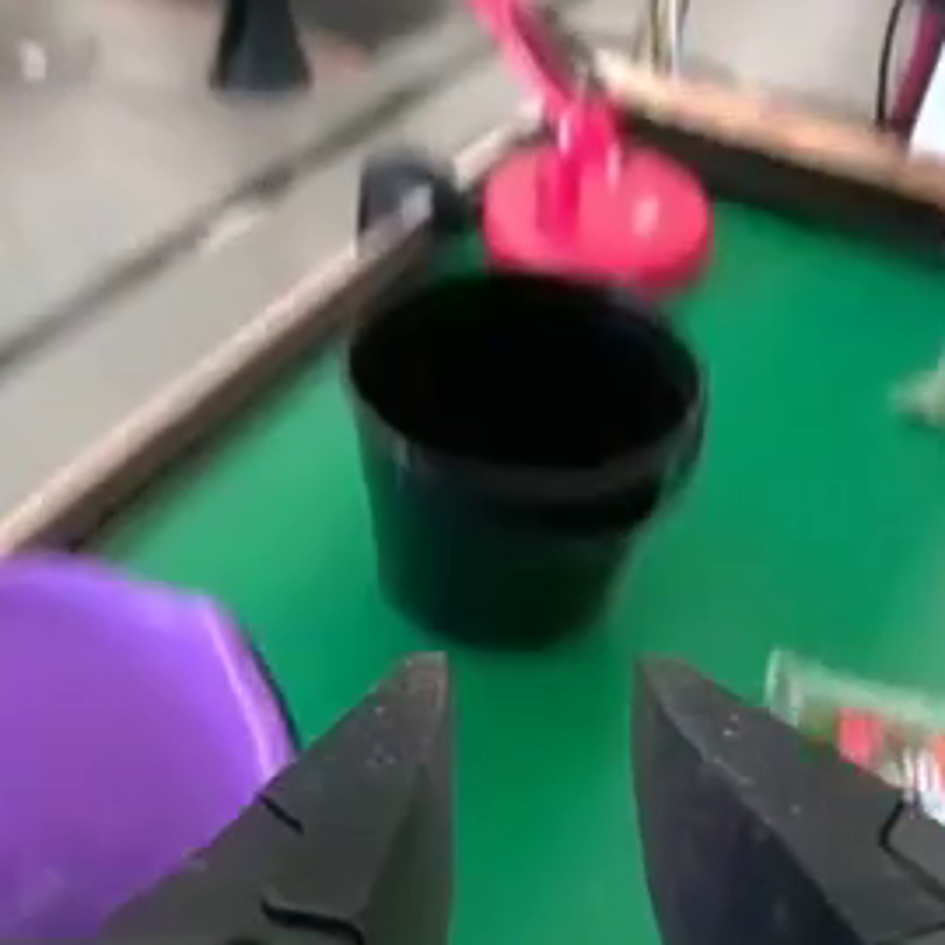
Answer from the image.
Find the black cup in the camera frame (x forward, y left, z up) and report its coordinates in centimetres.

54.4, -3.6, 3.1

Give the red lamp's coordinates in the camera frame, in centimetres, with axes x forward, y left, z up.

70.5, -9.3, 18.6

